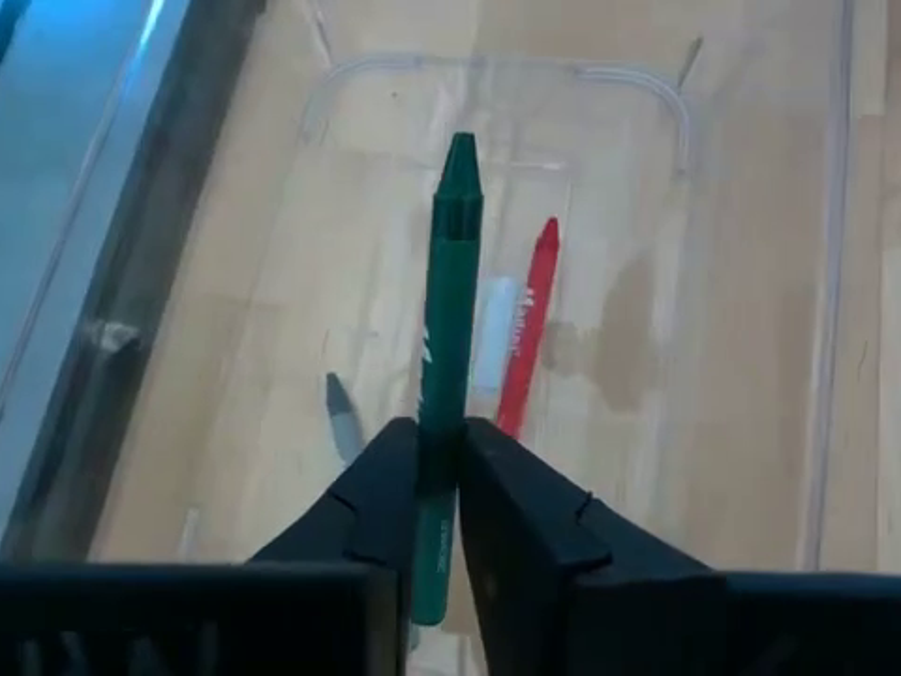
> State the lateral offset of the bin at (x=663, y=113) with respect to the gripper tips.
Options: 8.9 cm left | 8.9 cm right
8.9 cm right
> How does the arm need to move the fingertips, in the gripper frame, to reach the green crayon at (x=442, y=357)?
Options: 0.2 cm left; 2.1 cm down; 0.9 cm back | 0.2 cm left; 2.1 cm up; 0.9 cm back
0.2 cm left; 2.1 cm up; 0.9 cm back
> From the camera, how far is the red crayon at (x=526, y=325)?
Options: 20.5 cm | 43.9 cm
20.5 cm
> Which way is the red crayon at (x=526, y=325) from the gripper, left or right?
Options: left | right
right
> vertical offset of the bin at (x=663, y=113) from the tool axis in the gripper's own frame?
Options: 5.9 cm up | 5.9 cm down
5.9 cm up
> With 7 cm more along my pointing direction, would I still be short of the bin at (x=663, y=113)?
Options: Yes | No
Yes
